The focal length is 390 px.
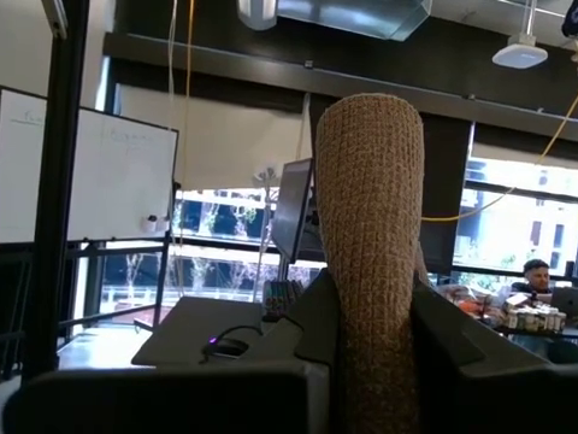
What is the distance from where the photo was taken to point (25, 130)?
7.633ft

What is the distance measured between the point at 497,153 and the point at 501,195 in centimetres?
41.5

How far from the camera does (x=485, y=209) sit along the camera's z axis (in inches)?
143.47

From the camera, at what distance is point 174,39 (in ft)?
10.847

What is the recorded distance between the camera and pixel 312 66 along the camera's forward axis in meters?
3.398

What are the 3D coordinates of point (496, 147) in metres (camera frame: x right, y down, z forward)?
(2.022, -0.674, 3.592)

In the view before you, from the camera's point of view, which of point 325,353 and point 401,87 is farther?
point 401,87

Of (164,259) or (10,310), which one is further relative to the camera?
(164,259)

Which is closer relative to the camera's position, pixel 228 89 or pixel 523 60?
pixel 523 60

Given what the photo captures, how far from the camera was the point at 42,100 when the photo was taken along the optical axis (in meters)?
2.368

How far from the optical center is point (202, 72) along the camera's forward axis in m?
3.368

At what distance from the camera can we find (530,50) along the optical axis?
1898 mm

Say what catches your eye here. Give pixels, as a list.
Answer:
- whiteboard (77, 181)

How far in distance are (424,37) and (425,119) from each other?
2.429ft

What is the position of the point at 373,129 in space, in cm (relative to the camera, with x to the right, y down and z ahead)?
(2.1, -2.1, 9.2)

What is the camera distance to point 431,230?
3564mm

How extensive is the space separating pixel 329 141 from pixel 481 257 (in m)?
4.050

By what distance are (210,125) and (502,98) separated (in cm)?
271.5
